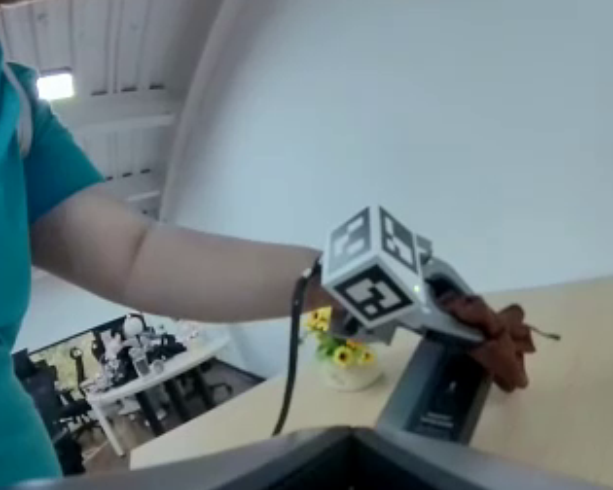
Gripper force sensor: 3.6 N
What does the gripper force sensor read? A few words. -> 3.6 N of force
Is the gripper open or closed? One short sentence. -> The gripper is closed on something.
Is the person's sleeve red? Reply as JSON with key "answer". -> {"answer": "no"}
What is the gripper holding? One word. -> Cloth
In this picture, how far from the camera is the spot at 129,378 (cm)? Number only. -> 141.6
